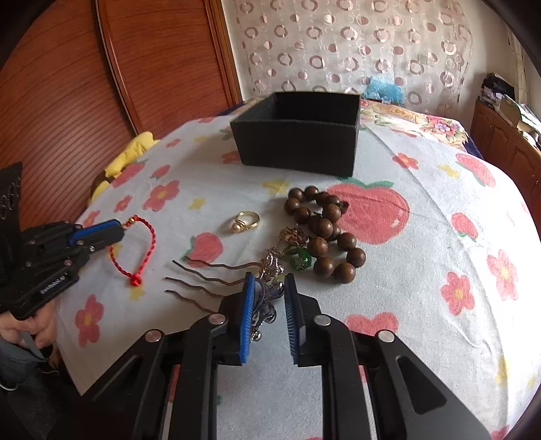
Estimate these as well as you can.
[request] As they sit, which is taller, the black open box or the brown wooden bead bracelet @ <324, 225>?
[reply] The black open box.
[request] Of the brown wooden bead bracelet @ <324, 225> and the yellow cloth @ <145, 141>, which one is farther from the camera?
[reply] The yellow cloth.
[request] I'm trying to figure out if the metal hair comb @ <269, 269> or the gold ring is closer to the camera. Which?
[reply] The metal hair comb.
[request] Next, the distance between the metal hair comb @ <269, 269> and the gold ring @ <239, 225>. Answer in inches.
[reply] 2.2 inches.
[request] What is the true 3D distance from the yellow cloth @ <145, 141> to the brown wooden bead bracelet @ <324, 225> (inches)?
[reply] 25.1 inches.
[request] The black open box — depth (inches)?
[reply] 6.6 inches.
